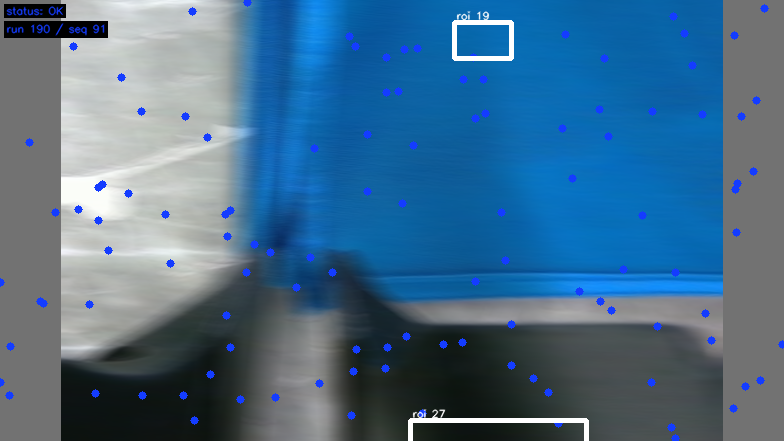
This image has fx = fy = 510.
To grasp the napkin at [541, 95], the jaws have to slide right.
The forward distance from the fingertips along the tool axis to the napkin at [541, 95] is 5.6 centimetres.
